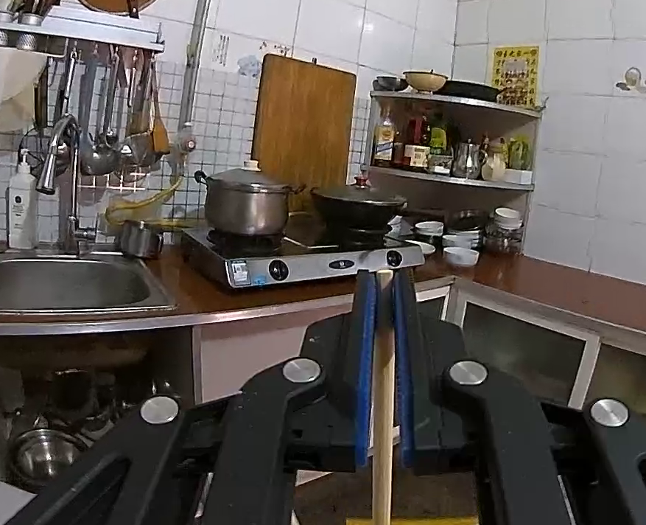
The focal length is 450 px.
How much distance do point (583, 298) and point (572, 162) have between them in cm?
68.7

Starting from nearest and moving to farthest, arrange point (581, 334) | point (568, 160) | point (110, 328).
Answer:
1. point (110, 328)
2. point (581, 334)
3. point (568, 160)

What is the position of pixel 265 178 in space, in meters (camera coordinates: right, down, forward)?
(-0.161, -0.230, 1.247)

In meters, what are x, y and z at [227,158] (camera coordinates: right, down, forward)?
(-0.338, -0.351, 1.547)

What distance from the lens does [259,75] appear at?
1.53m

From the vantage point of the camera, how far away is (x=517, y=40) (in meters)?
1.79

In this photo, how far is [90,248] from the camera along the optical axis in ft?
4.18

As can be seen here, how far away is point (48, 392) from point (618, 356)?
1.75 m

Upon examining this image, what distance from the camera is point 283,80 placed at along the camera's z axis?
1.57 meters

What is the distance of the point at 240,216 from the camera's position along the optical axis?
1226mm

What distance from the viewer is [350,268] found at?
52.13 inches

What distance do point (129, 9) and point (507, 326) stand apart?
157.8 cm

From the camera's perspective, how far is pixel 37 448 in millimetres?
983

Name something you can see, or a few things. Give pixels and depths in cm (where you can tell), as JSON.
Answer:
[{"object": "single pale wooden chopstick", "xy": [381, 475]}, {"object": "black wok", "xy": [356, 204], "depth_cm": 142.1}, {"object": "steel sink", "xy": [63, 284], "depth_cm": 99.7}, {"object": "lidded steel pot", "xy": [245, 204], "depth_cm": 121.9}, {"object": "two-burner gas stove", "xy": [303, 258], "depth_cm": 122.1}]

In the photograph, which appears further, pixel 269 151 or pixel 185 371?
pixel 269 151

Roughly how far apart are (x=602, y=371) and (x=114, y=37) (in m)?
1.75

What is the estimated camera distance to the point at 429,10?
6.312 ft

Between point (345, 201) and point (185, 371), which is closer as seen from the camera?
point (185, 371)
